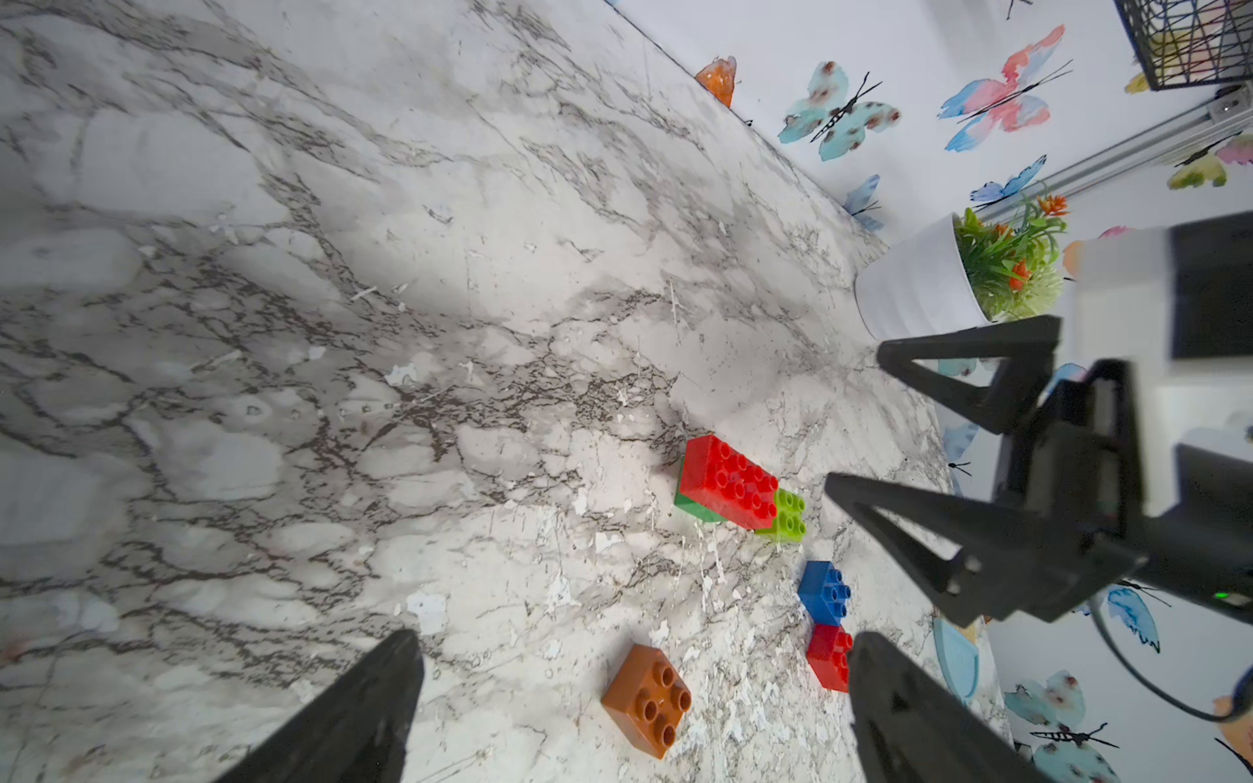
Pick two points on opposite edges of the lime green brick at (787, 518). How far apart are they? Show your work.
Physical size ≈ 3.5 cm
Opposite edges: (776, 540), (799, 496)
Size in the image = √((799 - 776)² + (540 - 496)²) = 50 px
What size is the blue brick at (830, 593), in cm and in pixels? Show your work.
Physical size ≈ 4.1 cm
Opposite edges: (799, 587), (849, 598)
Size in the image = √((849 - 799)² + (598 - 587)²) = 51 px
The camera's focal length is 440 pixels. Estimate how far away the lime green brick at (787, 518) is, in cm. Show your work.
Depth = focal length × physical size / size in the image = 440 × 3.5 / 50 = 30.8 cm
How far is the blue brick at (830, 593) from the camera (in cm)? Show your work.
Depth = focal length × physical size / size in the image = 440 × 4.1 / 51 = 35.4 cm
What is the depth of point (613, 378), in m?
0.267
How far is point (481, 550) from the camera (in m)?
0.193
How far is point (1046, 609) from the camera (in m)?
0.158
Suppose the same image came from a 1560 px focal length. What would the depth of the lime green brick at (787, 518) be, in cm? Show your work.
Depth = focal length × physical size / size in the image = 1560 × 3.5 / 50 = 109.2 cm
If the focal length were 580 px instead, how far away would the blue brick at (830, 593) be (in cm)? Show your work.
Depth = focal length × physical size / size in the image = 580 × 4.1 / 51 = 46.6 cm
